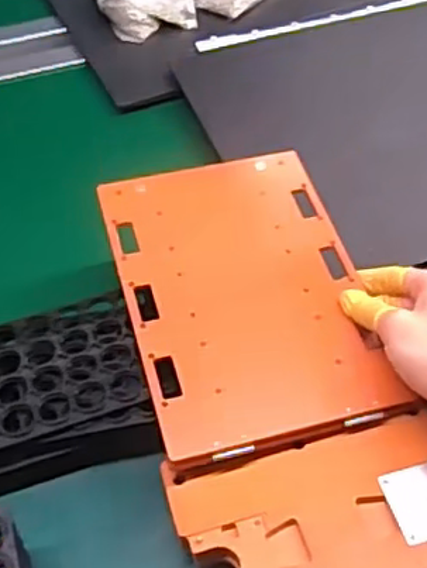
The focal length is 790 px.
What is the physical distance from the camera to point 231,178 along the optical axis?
1.983 feet

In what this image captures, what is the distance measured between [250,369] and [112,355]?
9.8 cm

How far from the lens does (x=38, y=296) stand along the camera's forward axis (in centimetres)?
97.3

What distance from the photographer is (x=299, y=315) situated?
529 millimetres

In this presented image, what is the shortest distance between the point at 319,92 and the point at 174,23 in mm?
212

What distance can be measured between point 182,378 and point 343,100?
40.7cm

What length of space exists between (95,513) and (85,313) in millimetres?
136

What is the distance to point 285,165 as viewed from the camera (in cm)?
61.3

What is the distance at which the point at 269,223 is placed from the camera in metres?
0.577

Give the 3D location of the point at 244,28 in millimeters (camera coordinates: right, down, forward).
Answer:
(35, -290, 881)

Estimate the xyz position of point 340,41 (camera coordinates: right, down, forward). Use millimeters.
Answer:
(138, -264, 844)

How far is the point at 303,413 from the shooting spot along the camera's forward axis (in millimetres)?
488

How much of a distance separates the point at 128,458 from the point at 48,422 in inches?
2.23

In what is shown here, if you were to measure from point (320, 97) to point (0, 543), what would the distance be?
529mm

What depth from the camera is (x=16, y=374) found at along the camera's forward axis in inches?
20.92

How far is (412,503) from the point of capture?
45.8 centimetres

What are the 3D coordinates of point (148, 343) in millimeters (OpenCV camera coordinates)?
(-42, 38, 514)

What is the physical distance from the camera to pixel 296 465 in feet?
1.571
